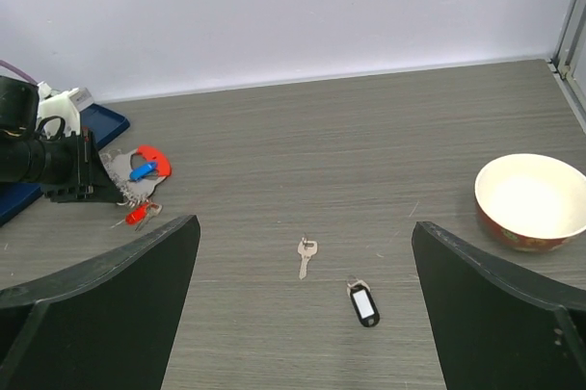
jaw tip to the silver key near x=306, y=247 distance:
329 mm.
